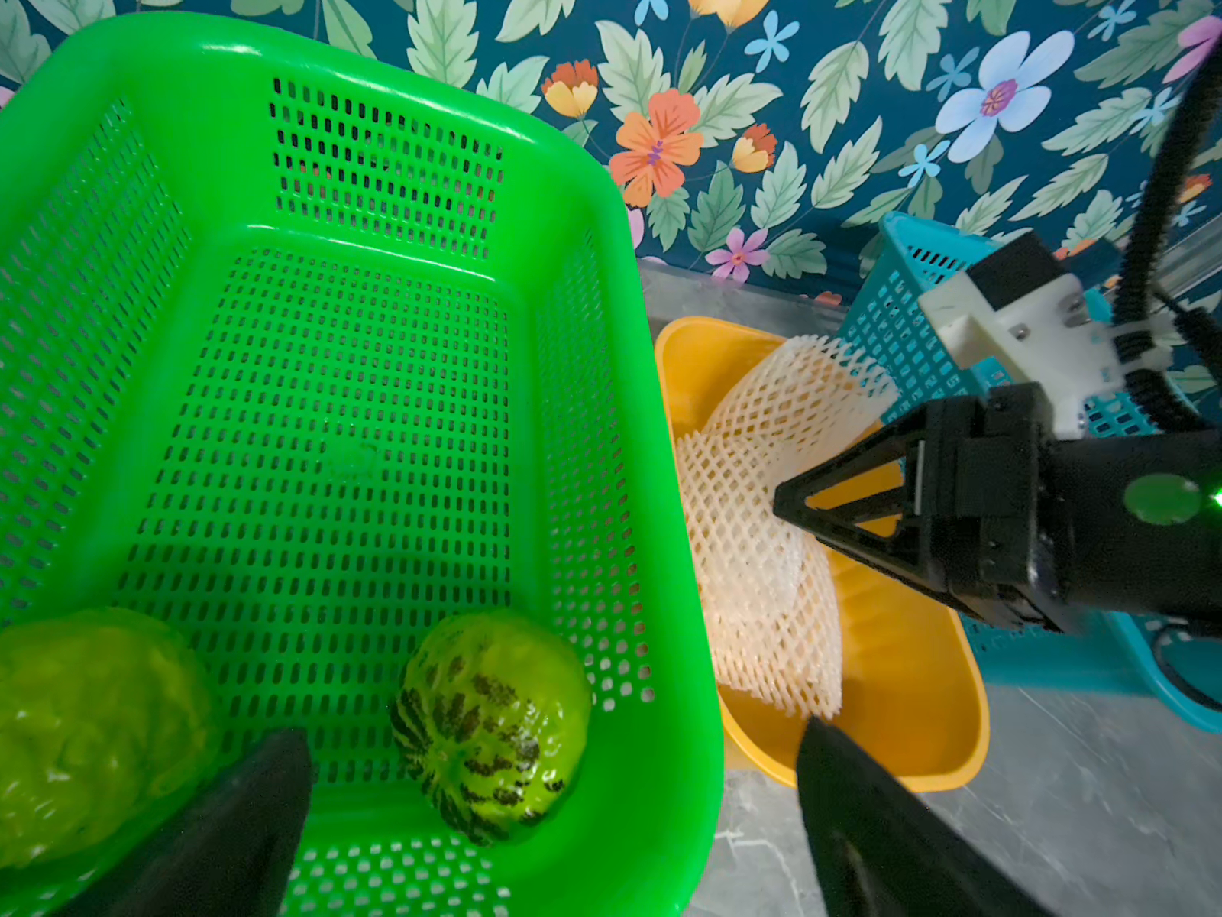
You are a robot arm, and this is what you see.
- narrower than 100 millimeters, the bare green custard apple at (489, 714)? Answer in JSON.
- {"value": true}
- From where this photo was taken, how far away is the bright green perforated basket at (260, 390) (mm)? Answer in JSON.
- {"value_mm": 272}
- Tell me how far it is between the bright green perforated basket at (260, 390) and the bare green custard apple at (489, 714). I need it in mm. Answer in JSON.
- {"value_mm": 206}
